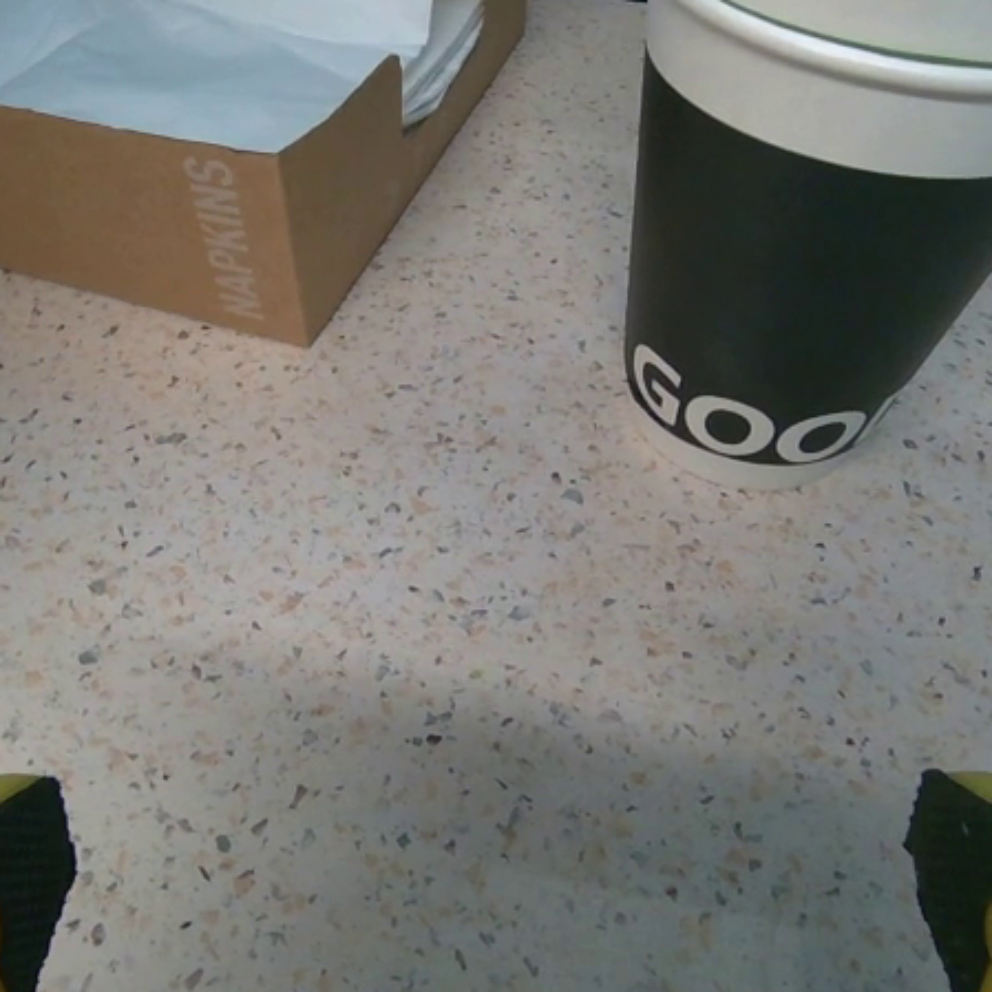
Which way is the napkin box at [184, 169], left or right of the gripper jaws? left
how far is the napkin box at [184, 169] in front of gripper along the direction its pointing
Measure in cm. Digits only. 15.0
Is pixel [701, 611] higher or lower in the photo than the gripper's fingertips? higher
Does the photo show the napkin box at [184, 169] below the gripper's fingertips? no
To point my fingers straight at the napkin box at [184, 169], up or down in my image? up
